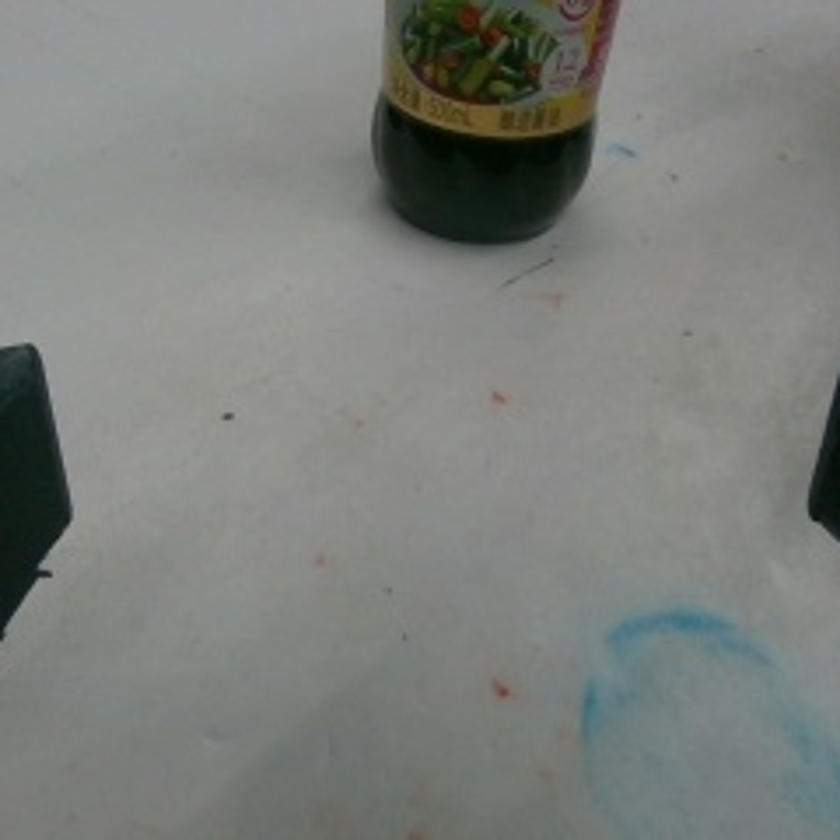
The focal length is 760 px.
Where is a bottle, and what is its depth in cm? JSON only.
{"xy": [495, 61], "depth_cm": 18.4}
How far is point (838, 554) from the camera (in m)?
0.16
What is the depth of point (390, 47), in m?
0.20
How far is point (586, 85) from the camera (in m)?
0.20
